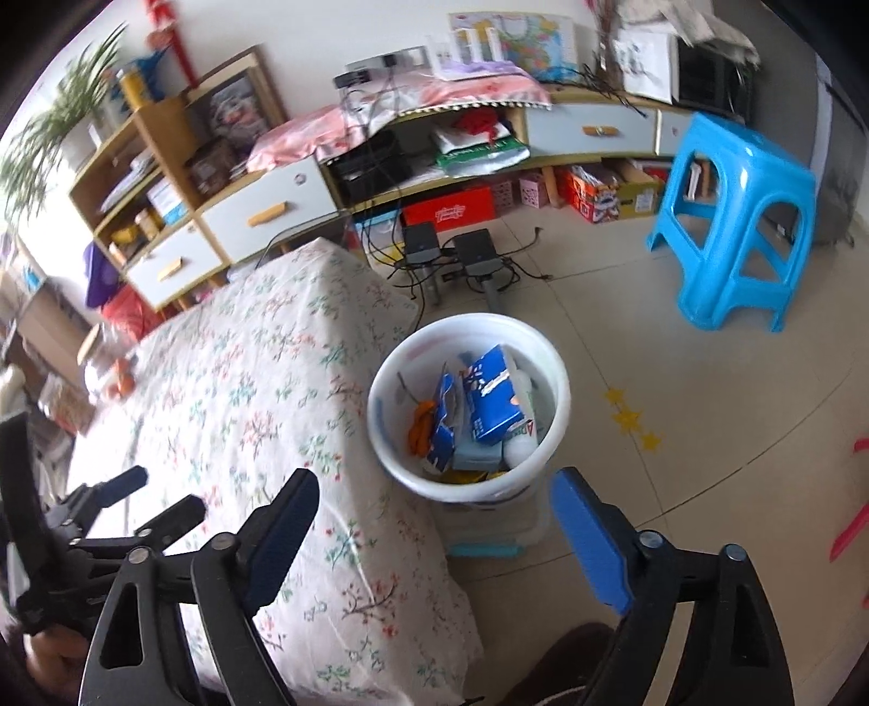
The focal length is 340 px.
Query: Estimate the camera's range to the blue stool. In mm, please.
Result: Approx. 525 mm.
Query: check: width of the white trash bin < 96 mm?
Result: No.
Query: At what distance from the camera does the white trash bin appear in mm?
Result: Approx. 365 mm.
